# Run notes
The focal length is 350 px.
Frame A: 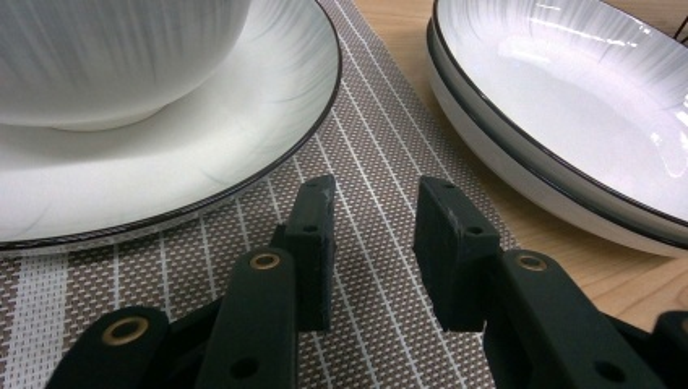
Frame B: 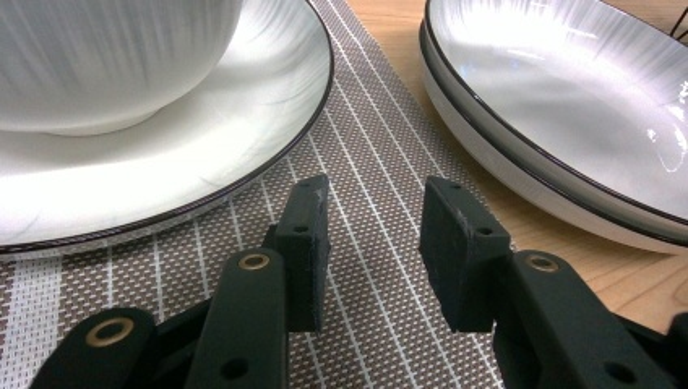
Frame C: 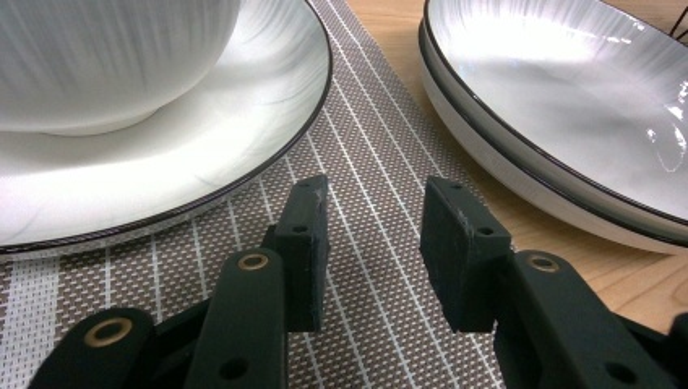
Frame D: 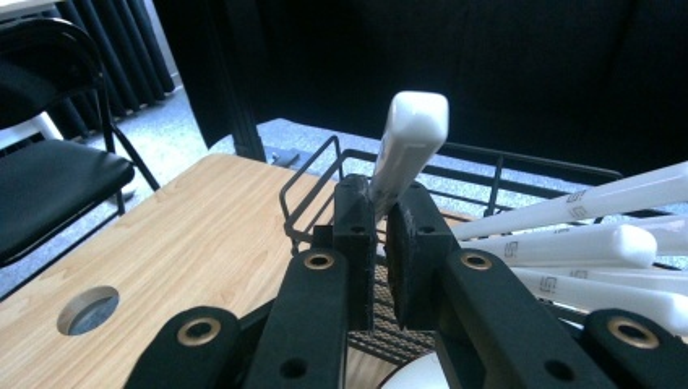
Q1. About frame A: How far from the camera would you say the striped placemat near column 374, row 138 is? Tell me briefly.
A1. Maybe 15.9 cm.

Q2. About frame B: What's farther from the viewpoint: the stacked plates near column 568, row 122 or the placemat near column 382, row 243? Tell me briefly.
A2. That would be the stacked plates.

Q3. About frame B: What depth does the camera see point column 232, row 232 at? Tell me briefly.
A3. Looks like 11.9 cm.

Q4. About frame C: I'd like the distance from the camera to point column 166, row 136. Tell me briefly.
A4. About 12.9 cm.

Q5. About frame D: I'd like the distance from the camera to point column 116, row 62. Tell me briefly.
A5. Roughly 187.4 cm.

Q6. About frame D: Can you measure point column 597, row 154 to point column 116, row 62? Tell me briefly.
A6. Somewhere around 221.8 cm.

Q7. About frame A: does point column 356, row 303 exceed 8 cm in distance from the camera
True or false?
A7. True.

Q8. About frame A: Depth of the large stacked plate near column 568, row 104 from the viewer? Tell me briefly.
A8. I'd estimate 19.7 cm.

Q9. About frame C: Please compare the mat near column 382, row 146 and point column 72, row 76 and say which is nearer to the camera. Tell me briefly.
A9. The closer one is point column 72, row 76.

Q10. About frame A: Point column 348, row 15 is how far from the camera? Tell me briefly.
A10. Around 22.3 cm.

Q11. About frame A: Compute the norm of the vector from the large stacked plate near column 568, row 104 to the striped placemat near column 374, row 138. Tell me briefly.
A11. Roughly 12.2 cm.

